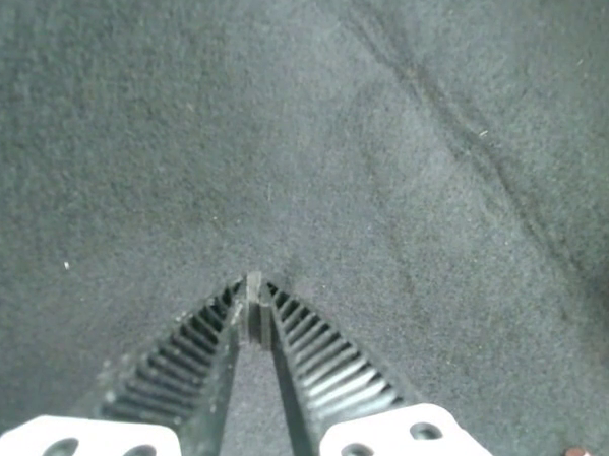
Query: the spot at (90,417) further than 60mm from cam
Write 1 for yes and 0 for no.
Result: 1
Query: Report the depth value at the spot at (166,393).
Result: 8.5cm
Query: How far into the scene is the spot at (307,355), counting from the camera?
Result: 9.4cm
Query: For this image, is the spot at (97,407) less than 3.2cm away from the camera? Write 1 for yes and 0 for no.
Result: 0
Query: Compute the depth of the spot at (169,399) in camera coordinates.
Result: 8.4cm
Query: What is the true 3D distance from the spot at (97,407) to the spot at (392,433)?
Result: 5.0cm
